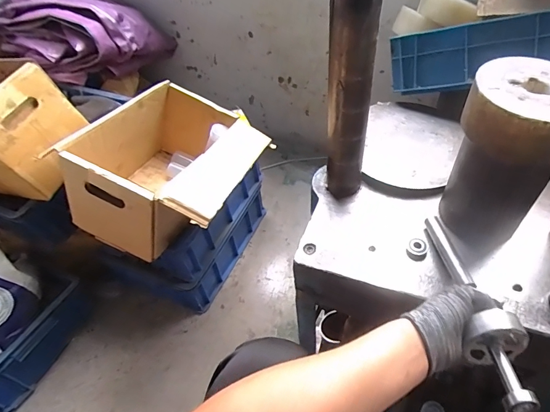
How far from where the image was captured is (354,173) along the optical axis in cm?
63.6

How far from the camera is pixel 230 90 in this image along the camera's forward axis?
1.35 metres

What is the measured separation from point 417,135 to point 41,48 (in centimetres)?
97.3

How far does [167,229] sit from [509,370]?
0.62 metres

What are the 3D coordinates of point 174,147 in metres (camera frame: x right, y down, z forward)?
(-0.254, -0.152, 0.998)

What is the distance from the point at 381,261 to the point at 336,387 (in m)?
0.25

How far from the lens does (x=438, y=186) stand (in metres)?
0.63

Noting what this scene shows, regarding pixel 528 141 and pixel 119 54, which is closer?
pixel 528 141

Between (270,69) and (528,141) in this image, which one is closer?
(528,141)

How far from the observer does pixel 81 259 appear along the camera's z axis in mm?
997

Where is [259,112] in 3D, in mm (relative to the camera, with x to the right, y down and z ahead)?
(-50, -342, 1362)

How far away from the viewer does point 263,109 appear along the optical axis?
1.35 metres

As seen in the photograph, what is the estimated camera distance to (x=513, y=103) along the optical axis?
1.322 feet

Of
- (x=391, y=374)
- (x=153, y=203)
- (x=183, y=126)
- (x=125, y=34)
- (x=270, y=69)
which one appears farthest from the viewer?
(x=270, y=69)

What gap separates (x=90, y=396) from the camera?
92.2 centimetres

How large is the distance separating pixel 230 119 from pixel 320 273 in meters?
0.45

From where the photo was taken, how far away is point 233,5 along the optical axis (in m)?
1.14

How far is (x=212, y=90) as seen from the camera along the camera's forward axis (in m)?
1.37

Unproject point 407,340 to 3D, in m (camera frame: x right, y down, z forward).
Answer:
(0.145, 0.147, 0.391)

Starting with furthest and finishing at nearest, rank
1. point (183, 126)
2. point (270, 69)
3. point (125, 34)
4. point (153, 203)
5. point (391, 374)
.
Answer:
point (270, 69) > point (125, 34) > point (183, 126) > point (153, 203) > point (391, 374)

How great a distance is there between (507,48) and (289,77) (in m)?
0.72

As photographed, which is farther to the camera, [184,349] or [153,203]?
[184,349]

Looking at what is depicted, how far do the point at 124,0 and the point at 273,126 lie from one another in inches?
24.45
